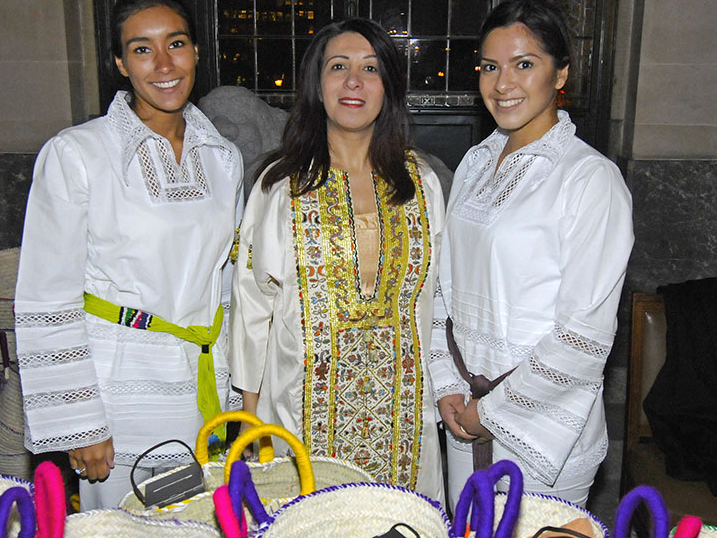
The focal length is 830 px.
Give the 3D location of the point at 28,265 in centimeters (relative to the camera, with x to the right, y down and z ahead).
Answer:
(-72, -1, 180)

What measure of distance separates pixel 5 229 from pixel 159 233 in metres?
2.80

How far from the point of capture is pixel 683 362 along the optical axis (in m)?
2.56

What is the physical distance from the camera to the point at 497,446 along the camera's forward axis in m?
1.91

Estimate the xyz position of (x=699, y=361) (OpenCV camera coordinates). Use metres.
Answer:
(1.04, 0.28, 2.54)

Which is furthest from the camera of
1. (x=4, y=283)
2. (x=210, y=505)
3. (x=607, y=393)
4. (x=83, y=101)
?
(x=83, y=101)

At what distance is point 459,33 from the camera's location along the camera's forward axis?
474 cm

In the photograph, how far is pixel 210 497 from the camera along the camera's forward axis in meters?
1.44

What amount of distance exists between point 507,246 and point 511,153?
0.84 ft

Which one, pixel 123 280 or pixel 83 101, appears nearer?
pixel 123 280

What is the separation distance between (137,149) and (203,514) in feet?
2.83

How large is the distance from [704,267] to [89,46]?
3.44 metres

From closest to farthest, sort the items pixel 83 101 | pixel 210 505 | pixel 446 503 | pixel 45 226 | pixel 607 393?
pixel 210 505 → pixel 45 226 → pixel 446 503 → pixel 607 393 → pixel 83 101

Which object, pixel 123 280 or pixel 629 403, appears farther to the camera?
pixel 629 403

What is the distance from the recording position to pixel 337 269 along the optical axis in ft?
6.63

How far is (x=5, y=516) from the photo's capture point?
1015 mm

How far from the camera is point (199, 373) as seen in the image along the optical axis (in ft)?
6.58

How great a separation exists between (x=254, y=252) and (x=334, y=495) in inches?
35.9

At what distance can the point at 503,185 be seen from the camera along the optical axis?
1883 millimetres

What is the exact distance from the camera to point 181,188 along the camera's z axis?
193cm

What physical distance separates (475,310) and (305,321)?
409mm

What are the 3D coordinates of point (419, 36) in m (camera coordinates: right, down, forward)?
(0.35, -1.32, 4.76)

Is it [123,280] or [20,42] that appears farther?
[20,42]
